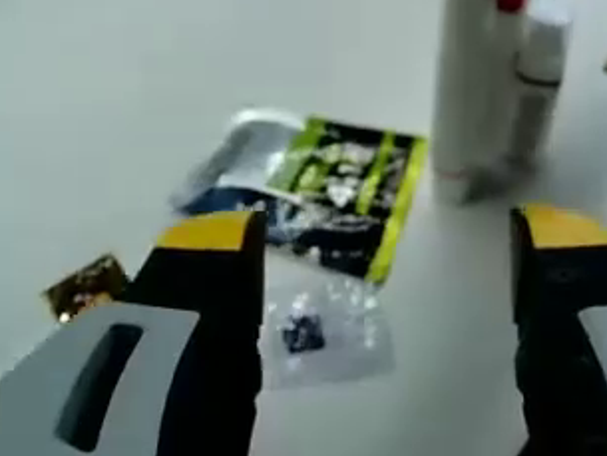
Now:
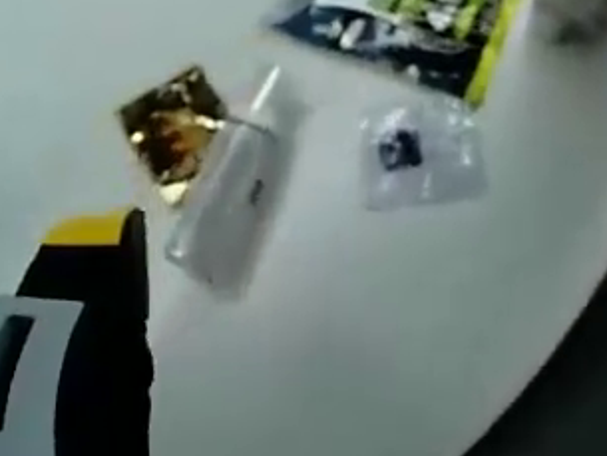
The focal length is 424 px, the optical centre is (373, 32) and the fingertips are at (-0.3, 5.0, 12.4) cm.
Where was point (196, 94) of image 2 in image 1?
[110, 280]
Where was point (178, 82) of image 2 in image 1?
[94, 268]
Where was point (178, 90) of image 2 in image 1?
[94, 276]
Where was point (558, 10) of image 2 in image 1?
[456, 173]
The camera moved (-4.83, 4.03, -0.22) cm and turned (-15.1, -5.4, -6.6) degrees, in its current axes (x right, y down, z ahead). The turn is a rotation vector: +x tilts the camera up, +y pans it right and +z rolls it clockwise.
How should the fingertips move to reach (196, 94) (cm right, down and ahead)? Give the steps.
In image 1: (110, 280)
Lens distortion: too large to triangulate
Estimated depth ≈ 23.1 cm
Right of the camera ≈ -10.4 cm
Down from the camera ≈ 3.6 cm
Offset = (right, down, depth) − fingertips = (-10.4, 3.6, 23.1) − (-0.3, 5.0, 12.4) = (-10.1, -1.4, 10.7) cm
Between the fingers? no
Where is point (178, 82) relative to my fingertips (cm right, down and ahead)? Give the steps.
In image 1: (94, 268)
Lens distortion: too large to triangulate
Estimated depth ≈ 23.1 cm
Right of the camera ≈ -11.6 cm
Down from the camera ≈ 3.0 cm
Offset = (right, down, depth) − fingertips = (-11.6, 3.0, 23.1) − (-0.3, 5.0, 12.4) = (-11.3, -2.0, 10.7) cm
Between the fingers? no
